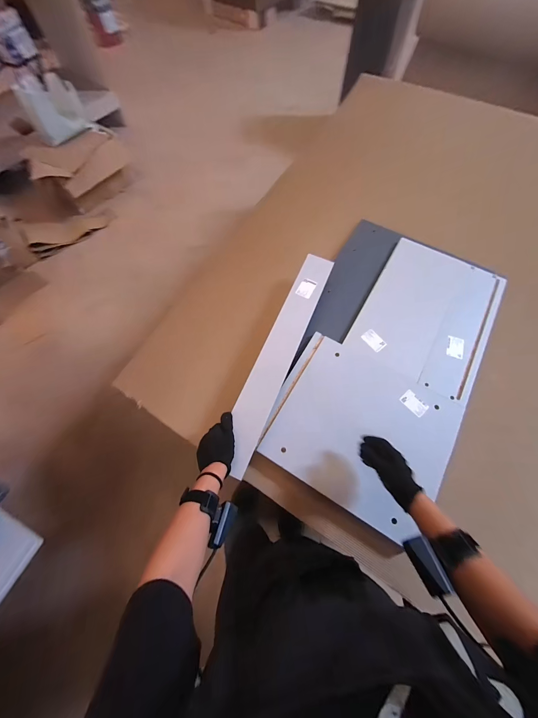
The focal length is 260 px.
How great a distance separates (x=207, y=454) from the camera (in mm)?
543

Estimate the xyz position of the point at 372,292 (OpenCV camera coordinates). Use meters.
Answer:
(0.313, -0.202, 0.791)

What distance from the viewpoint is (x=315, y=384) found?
71.8 centimetres

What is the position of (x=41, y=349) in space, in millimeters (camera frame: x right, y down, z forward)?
(-1372, -57, 1578)

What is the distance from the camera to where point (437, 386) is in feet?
2.146

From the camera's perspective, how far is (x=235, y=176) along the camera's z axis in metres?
2.277

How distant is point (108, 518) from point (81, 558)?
0.206m

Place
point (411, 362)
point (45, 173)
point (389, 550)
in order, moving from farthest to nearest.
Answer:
point (45, 173)
point (411, 362)
point (389, 550)

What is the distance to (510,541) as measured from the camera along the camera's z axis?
0.624 meters

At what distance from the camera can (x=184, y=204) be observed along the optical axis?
2.273 metres

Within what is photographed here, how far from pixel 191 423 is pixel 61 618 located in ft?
5.247

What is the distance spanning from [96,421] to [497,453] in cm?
200.0

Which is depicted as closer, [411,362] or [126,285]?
[411,362]

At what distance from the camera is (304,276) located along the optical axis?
29.14 inches

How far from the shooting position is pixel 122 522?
164.3 centimetres

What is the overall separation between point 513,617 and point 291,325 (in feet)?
1.932

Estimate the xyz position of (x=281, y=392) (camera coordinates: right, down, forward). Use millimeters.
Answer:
(31, 82, 637)

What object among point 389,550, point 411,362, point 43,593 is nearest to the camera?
point 389,550

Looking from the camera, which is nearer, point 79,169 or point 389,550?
point 389,550

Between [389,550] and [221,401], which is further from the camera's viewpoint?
[221,401]

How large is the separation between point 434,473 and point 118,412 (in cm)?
180.1

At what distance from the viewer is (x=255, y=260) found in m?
1.043

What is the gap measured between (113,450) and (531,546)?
1.968 meters
